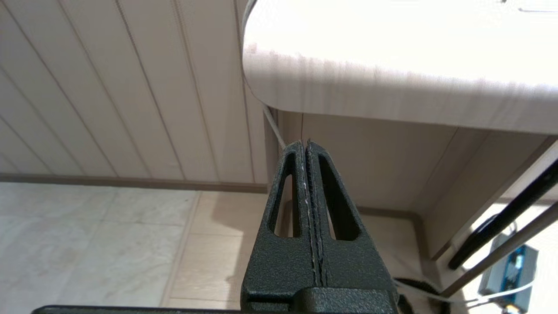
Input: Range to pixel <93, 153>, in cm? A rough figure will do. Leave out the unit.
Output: 103
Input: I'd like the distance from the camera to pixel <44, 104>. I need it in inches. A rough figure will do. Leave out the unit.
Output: 35
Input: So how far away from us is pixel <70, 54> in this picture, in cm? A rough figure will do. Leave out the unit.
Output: 74
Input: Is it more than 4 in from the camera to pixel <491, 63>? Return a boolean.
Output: true
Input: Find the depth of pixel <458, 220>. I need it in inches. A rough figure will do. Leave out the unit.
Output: 29
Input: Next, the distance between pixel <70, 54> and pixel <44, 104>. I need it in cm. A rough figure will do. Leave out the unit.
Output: 26
